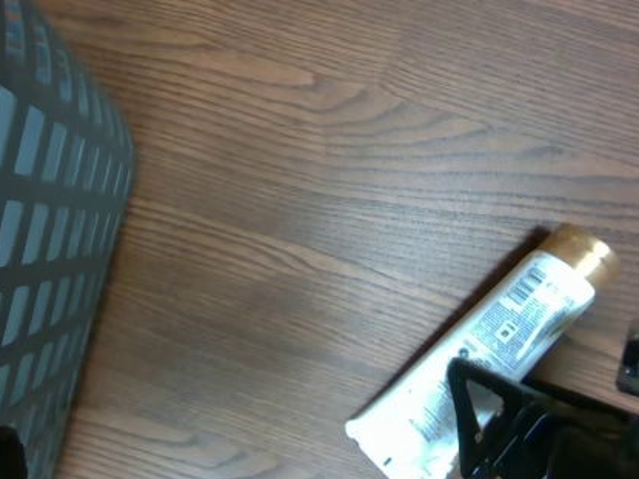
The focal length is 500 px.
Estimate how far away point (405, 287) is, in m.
0.369
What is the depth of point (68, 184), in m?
0.232
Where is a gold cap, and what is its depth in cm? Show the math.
Position in the image: (572, 244)
Opposite edges: (555, 233), (614, 277)
Size in pixels = sqrt((614 - 555)^2 + (277 - 233)^2) = 74 px
Actual size: about 4.6 cm
Depth = focal length * actual size / size in pixels = 500 * 4.6 / 74 = 31.1 cm
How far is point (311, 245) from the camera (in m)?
0.371
